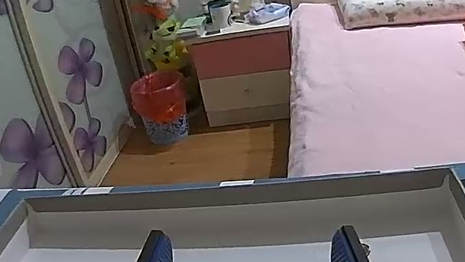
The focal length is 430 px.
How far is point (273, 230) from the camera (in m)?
0.282
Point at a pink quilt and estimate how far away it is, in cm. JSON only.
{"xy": [383, 97], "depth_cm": 111.0}
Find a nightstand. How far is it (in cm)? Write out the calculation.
Location: (243, 62)
Edge pixels: (235, 24), (248, 122)
Span in the image = √((248 − 235)² + (122 − 24)²) = 99 px
Physical span ≈ 45.9 cm
Depth = focal length × physical span ÷ span in the image = 430 × 45.9 ÷ 99 = 199.4 cm
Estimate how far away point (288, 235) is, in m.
0.280
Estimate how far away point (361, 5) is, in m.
1.597
